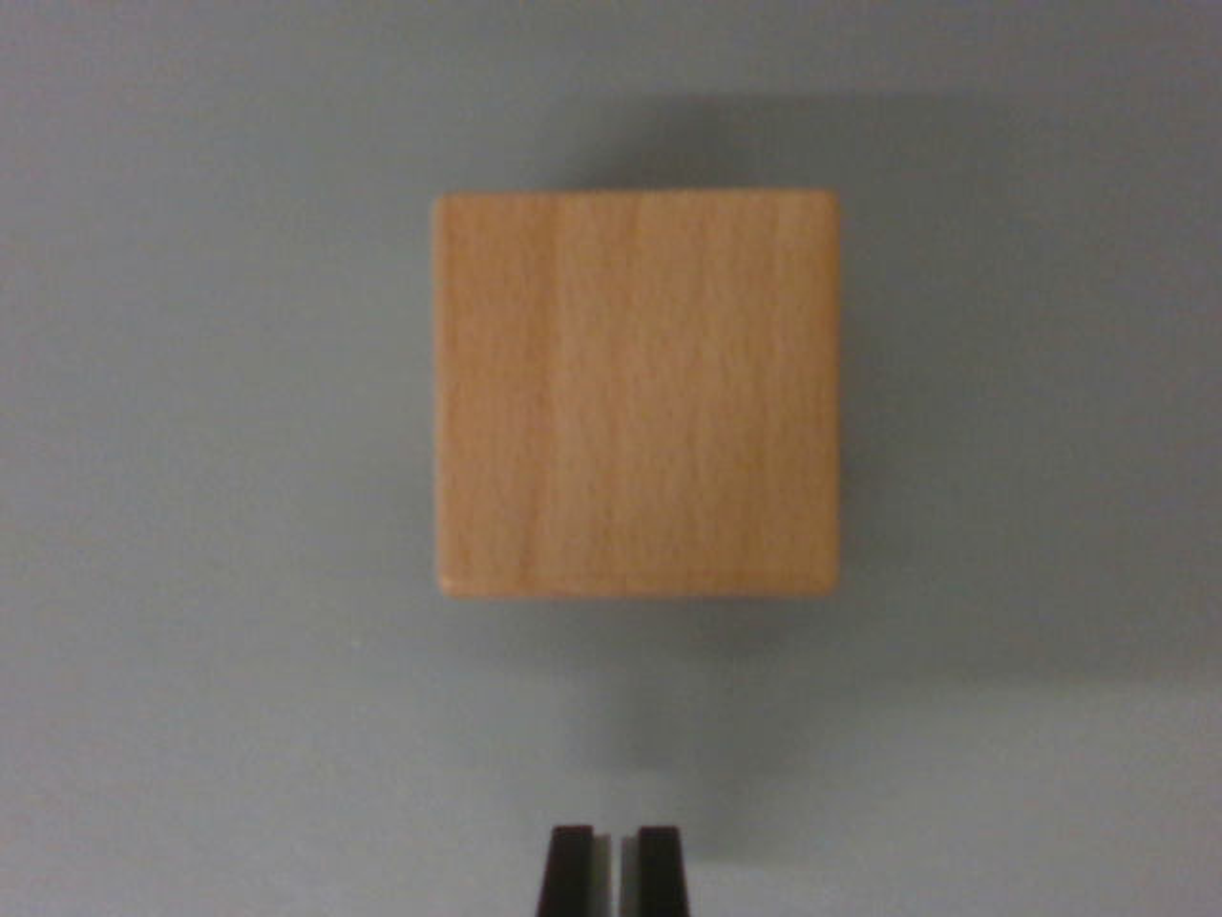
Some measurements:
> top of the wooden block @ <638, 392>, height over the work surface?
4.4 cm
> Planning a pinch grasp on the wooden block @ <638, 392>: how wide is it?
4.3 cm
